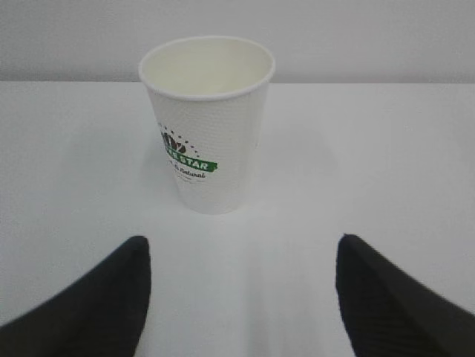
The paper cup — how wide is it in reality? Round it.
around 7 cm
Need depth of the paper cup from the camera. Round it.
around 22 cm
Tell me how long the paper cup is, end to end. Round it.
around 11 cm
